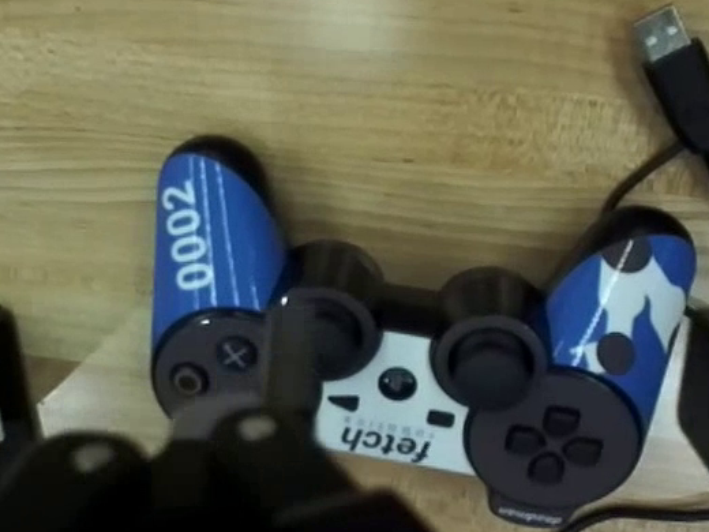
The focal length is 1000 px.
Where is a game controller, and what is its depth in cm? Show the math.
Location: (492, 375)
Opposite edges: (153, 294), (663, 378)
Apparent size = √((663 - 153)² + (378 - 294)²) = 517 px
Physical size ≈ 13.9 cm
Depth = focal length · physical size / apparent size = 1000 · 13.9 / 517 = 26.9 cm
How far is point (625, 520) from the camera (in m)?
0.332
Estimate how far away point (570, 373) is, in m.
0.255
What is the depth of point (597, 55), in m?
0.287
